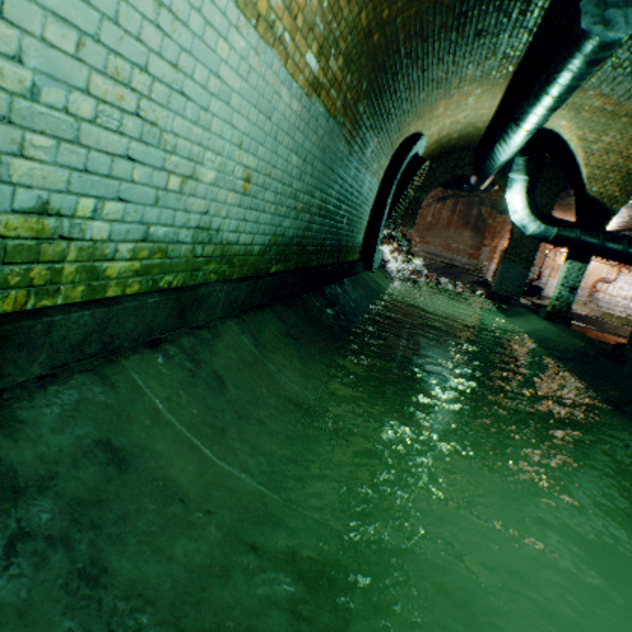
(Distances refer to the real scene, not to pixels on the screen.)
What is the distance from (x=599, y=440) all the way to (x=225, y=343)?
11.5ft

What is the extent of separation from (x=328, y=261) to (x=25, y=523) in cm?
632

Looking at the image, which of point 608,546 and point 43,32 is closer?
point 43,32

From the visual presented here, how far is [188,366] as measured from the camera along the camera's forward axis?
2.59 meters

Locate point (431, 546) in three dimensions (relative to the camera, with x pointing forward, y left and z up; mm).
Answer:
(2372, -542, -1093)

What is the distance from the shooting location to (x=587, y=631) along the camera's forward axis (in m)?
2.12

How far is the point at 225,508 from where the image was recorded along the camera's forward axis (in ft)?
6.19

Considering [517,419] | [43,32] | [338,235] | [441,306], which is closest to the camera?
[43,32]

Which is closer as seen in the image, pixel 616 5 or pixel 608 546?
pixel 608 546

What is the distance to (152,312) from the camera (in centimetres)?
250

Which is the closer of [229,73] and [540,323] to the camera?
[229,73]

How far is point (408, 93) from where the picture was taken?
788 cm

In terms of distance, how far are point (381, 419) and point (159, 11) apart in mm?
2710

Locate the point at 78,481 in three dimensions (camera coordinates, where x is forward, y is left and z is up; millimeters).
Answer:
(1578, 785, -541)

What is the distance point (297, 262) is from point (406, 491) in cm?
332

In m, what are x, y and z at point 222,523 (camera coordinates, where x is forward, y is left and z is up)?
(1.80, 0.35, -0.77)

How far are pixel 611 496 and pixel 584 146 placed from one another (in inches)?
369

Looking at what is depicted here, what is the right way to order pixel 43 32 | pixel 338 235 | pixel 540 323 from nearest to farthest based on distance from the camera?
pixel 43 32 → pixel 338 235 → pixel 540 323

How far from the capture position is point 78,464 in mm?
1627

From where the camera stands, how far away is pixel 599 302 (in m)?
27.9

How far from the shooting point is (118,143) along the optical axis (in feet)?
6.49

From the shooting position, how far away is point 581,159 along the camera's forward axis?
11012 millimetres

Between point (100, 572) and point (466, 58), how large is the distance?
8.78 meters
